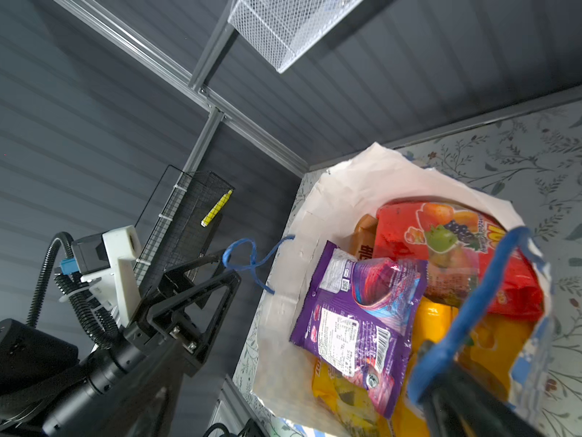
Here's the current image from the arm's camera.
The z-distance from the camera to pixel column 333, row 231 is 0.352 m.
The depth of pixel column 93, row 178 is 0.636 m.
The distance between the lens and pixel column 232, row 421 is 0.689 m.
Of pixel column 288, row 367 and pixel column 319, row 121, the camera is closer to pixel column 288, row 367.
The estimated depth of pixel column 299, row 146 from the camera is 0.882 m.
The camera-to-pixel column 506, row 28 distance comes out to 0.352 m.
